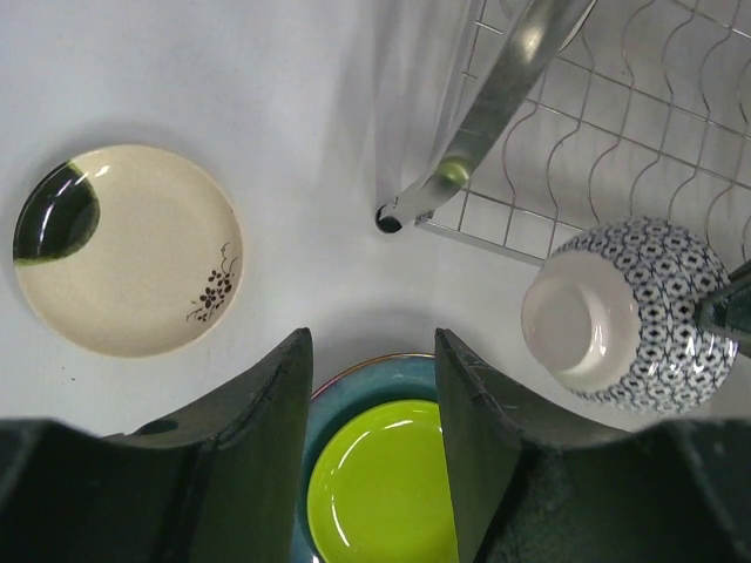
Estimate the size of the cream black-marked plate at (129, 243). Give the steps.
Actual size ≈ 15.0 cm
Opposite edges: (22, 287), (234, 216)
Apparent size = √((234 - 22)² + (287 - 216)²) = 224 px
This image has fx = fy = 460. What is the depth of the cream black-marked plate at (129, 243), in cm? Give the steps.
Distance = focal length × actual size / apparent size = 460 × 15.0 / 224 = 30.8 cm
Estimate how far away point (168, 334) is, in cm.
33.6
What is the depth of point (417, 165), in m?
0.381
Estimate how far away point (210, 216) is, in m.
0.341
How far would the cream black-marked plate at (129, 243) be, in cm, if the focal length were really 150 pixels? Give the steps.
Distance = focal length × actual size / apparent size = 150 × 15.0 / 224 = 10.0 cm
